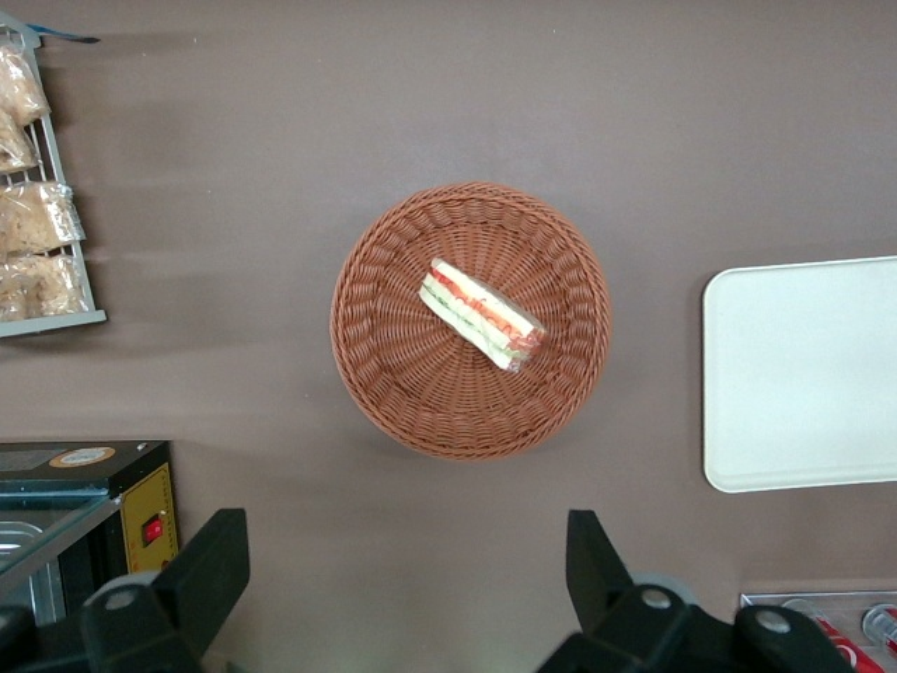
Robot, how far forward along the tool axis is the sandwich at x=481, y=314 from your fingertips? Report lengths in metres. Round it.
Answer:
0.37
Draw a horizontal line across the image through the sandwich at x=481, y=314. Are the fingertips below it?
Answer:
yes
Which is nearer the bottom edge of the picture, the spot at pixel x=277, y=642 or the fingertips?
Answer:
the spot at pixel x=277, y=642
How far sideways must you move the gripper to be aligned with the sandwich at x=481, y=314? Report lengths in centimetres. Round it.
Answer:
4 right
